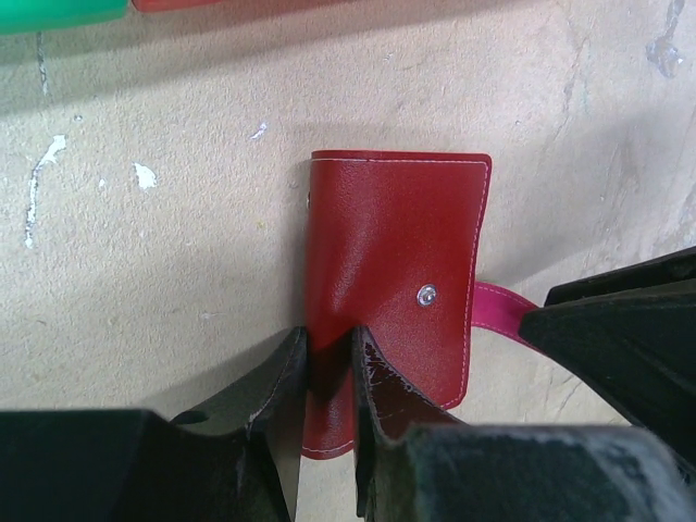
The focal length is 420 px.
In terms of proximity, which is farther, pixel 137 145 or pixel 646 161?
pixel 646 161

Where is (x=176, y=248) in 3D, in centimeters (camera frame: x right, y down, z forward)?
(-5.4, -0.5, 12.8)

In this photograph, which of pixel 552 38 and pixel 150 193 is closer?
pixel 150 193

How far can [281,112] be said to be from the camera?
13.5cm

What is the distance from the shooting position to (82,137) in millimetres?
111

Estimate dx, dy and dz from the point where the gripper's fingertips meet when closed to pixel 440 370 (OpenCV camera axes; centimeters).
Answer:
(4.4, 1.8, 2.2)

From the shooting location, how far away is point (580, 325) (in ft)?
0.49

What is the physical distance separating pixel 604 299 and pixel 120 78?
0.543 feet

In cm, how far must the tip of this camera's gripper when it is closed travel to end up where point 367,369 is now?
4.6

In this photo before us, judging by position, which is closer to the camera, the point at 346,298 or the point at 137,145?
the point at 137,145

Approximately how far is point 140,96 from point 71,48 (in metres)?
0.02

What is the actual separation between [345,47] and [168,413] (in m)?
0.13

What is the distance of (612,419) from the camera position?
287 mm

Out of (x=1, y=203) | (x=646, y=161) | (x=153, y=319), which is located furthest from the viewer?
(x=646, y=161)

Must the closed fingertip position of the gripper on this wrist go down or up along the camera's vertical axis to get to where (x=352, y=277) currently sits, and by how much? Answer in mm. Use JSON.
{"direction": "up", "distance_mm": 21}

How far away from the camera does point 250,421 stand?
7.2 centimetres

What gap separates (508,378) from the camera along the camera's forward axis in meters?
0.22

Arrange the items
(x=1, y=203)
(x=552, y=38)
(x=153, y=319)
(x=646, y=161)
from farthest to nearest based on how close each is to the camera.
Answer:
(x=646, y=161), (x=552, y=38), (x=153, y=319), (x=1, y=203)

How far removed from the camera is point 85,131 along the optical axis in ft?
0.36

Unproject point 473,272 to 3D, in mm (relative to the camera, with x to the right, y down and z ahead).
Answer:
(47, 3, 167)

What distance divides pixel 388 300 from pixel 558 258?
12.0 centimetres

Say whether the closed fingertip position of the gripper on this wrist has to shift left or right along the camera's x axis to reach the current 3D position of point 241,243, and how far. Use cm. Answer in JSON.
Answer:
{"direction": "left", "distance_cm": 2.8}

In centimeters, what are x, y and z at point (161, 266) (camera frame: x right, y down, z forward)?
(-5.8, 0.1, 12.7)

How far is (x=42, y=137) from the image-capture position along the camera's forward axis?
4.20 inches

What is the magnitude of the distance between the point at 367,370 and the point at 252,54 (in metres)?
0.10

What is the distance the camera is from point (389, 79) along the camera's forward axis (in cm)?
15.1

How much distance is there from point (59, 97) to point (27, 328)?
0.06 m
